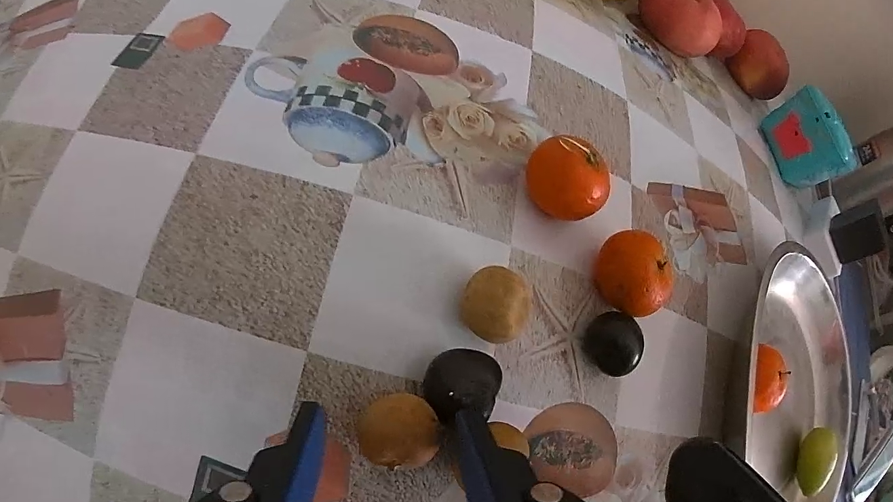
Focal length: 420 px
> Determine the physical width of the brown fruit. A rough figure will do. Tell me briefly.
The brown fruit: about 26mm.
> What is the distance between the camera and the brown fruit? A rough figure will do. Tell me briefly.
119mm or so.
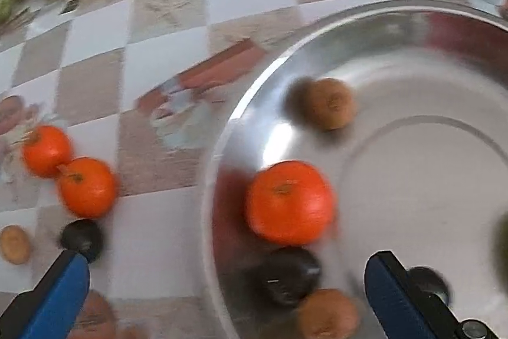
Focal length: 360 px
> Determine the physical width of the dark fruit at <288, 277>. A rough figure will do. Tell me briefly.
The dark fruit at <288, 277>: about 27mm.
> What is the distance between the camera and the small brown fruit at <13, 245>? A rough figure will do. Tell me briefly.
199mm or so.
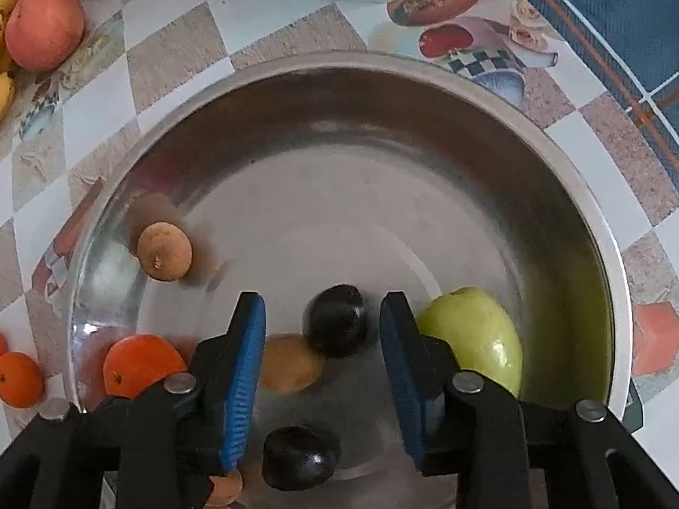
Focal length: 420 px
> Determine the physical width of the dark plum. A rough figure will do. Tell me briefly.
The dark plum: about 22mm.
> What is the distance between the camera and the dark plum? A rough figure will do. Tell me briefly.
134mm or so.
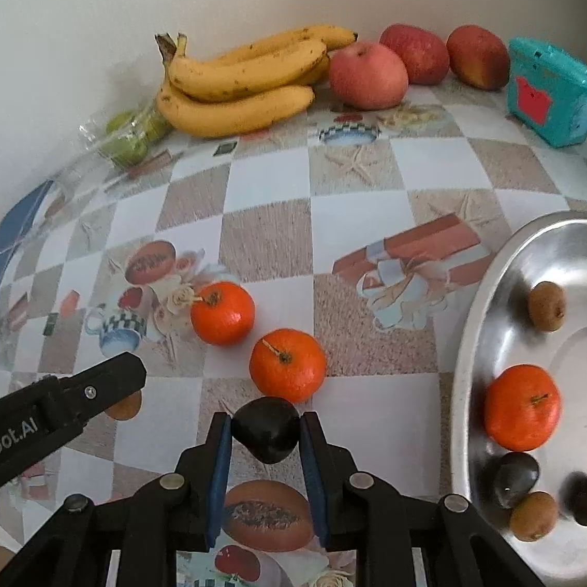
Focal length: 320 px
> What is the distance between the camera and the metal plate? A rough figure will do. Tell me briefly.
110mm or so.
